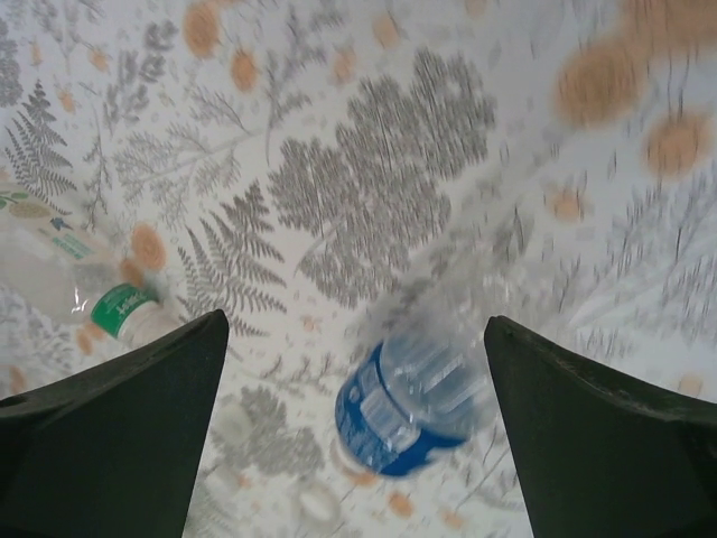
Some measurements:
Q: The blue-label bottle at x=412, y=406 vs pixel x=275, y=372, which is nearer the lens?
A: the blue-label bottle at x=412, y=406
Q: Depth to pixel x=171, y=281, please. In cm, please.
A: 35.6 centimeters
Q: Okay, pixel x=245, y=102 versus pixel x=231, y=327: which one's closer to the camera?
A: pixel x=245, y=102
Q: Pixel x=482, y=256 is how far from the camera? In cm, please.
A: 22.4 centimeters
